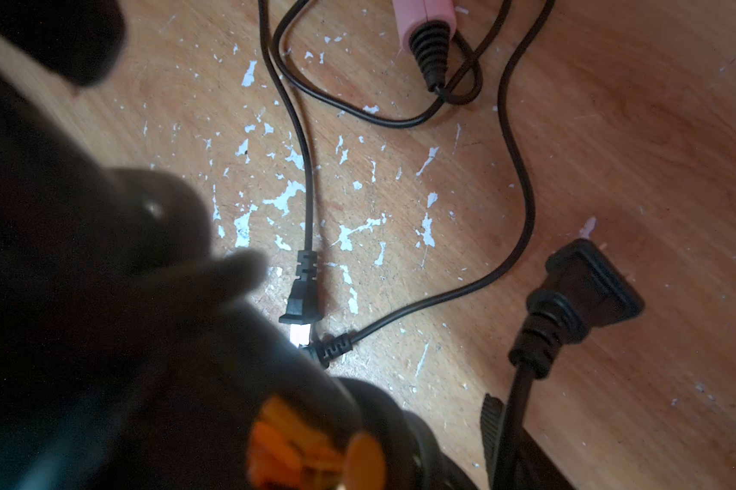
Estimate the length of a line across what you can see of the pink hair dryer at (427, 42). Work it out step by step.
Actual size ~ 2.8 cm
Endpoints: (402, 47), (450, 39)
Size in the image = sqrt((450 - 402)**2 + (47 - 39)**2) = 49 px
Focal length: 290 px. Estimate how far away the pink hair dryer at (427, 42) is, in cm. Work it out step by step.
Depth = focal length * actual size / size in the image = 290 * 2.8 / 49 = 16.6 cm
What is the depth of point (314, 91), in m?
0.200
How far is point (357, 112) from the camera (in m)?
0.196
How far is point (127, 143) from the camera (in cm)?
23.6
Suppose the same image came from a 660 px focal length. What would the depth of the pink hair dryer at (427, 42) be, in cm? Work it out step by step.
Depth = focal length * actual size / size in the image = 660 * 2.8 / 49 = 37.7 cm
